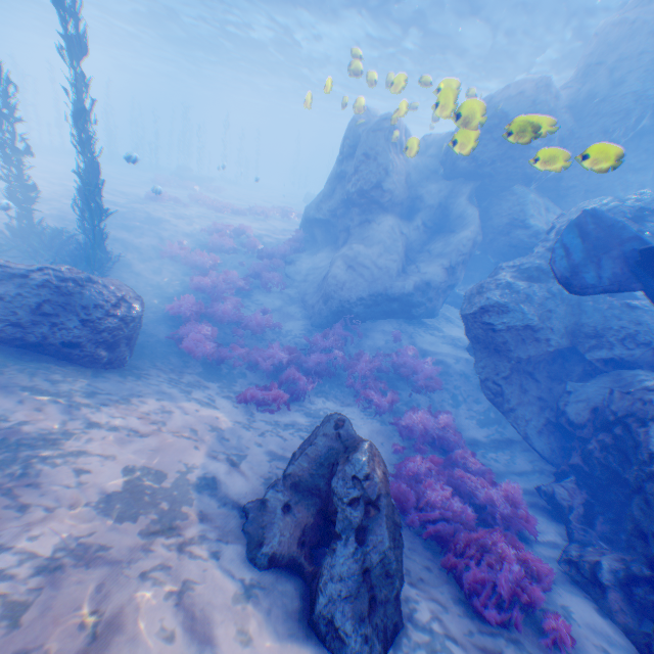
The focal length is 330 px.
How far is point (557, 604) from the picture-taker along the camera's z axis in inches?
193

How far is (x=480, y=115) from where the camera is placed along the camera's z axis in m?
5.60

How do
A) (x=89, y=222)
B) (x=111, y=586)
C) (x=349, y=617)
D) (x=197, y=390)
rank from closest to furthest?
1. (x=111, y=586)
2. (x=349, y=617)
3. (x=197, y=390)
4. (x=89, y=222)

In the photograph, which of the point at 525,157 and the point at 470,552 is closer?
the point at 470,552

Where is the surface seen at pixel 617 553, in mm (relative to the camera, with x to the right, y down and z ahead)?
(4782, 3723, 5379)

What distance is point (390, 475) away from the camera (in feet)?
23.9

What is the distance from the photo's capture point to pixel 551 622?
14.0ft

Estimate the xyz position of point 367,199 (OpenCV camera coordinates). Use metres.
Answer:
(1.65, -5.19, 13.35)

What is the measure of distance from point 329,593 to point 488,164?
1497 centimetres

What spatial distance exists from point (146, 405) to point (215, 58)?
4408 centimetres

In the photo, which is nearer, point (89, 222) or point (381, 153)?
point (89, 222)

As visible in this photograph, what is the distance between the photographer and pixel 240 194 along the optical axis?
34969mm

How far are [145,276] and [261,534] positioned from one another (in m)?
12.3

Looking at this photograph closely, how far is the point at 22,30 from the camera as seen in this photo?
41.9 metres

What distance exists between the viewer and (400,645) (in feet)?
12.2

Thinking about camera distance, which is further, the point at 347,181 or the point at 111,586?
the point at 347,181

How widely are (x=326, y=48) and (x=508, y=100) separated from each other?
2113 cm

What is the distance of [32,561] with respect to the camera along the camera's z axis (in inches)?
123

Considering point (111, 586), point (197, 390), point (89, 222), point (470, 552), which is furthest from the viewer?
point (89, 222)

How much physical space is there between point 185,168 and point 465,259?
31.5 m

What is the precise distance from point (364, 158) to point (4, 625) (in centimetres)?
1432

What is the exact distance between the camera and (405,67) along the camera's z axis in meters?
27.0

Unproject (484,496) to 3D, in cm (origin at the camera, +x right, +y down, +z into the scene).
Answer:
(325, 348, 673)
